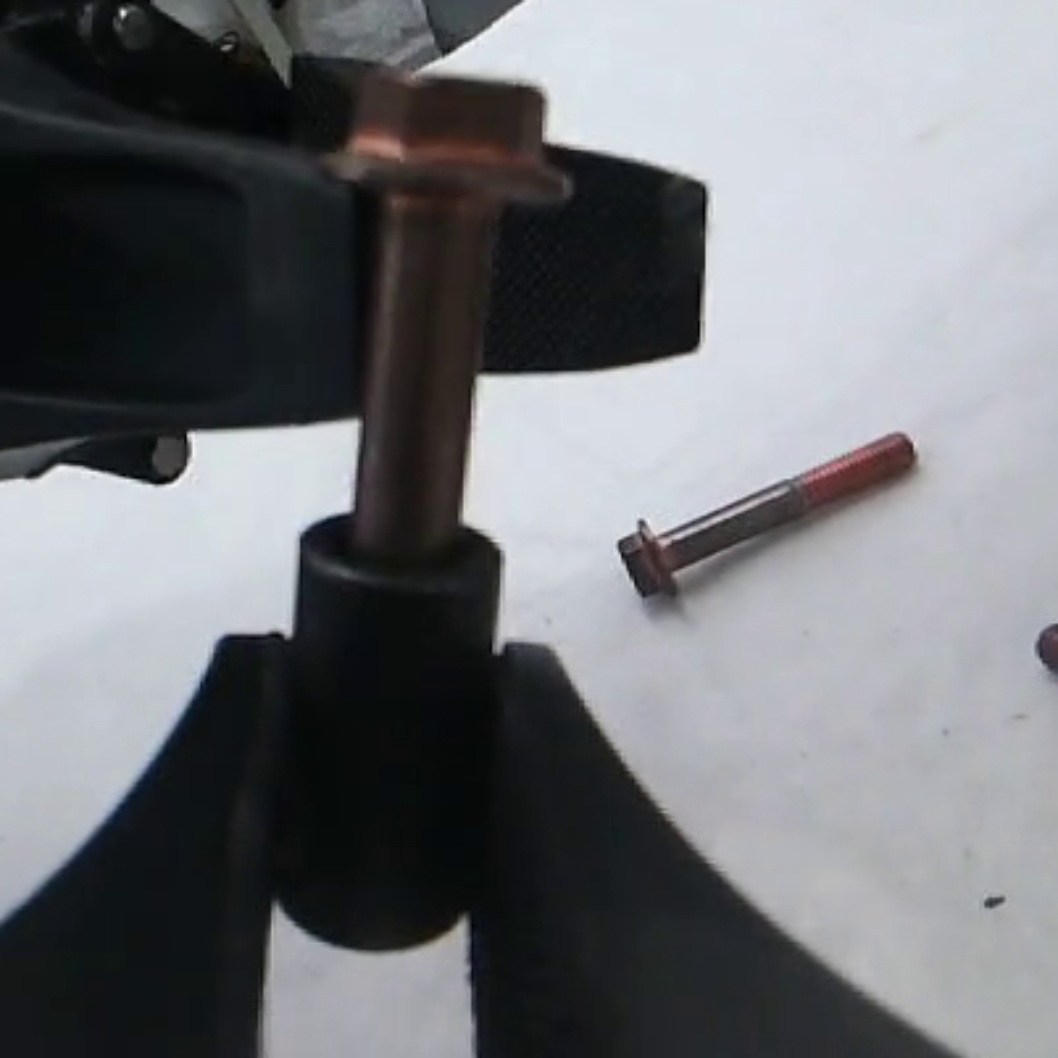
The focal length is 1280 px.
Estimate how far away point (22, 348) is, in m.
0.135
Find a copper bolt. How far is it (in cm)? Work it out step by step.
Position in the image: (651, 554)
Opposite edges: (628, 568), (908, 469)
Size in the image = sqrt((908 - 628)^2 + (568 - 469)^2) = 297 px
Physical size ≈ 6.9 cm
Distance = focal length * physical size / size in the image = 1280 * 6.9 / 297 = 29.7 cm
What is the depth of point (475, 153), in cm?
9.4
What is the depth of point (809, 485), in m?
0.307
